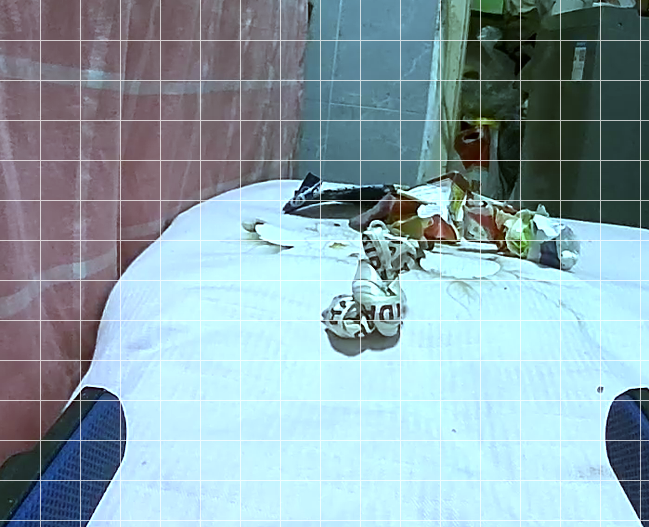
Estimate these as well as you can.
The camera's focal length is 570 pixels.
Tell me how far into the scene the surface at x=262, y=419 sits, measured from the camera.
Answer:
about 21 centimetres
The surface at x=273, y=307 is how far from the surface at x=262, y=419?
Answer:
about 9 centimetres
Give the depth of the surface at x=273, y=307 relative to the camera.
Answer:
about 29 centimetres
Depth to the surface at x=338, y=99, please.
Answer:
about 89 centimetres
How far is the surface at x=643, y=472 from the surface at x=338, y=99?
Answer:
about 85 centimetres
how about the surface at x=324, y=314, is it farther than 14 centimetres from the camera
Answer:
yep
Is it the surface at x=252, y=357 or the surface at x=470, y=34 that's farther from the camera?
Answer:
the surface at x=470, y=34
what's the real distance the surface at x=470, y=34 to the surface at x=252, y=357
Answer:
about 179 centimetres
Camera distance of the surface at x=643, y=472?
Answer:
about 9 centimetres
